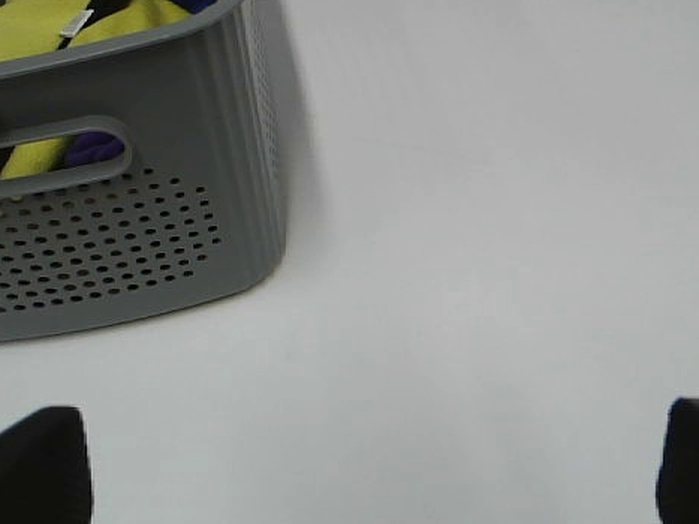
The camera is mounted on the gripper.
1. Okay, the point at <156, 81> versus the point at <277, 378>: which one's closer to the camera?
point at <156, 81>
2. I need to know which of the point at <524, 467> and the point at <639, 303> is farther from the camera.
point at <639, 303>
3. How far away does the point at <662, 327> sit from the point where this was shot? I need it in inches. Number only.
16.0
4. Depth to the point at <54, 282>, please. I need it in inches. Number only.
15.5
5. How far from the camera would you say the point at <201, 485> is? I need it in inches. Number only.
14.6
